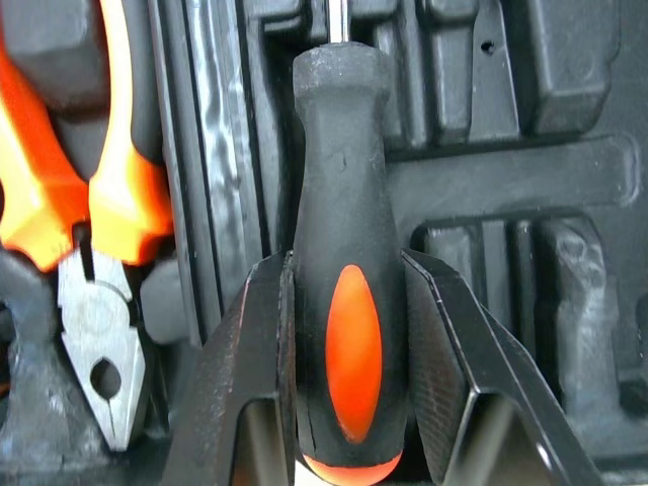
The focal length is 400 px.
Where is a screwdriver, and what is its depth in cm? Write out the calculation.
Location: (348, 305)
Edge pixels: (293, 244), (395, 241)
Span in the image = √((395 − 293)² + (244 − 241)²) = 102 px
Physical span ≈ 2.2 cm
Depth = focal length × physical span / span in the image = 400 × 2.2 / 102 = 8.6 cm
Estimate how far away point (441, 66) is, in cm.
10.8
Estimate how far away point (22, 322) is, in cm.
12.4
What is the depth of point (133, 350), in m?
0.12
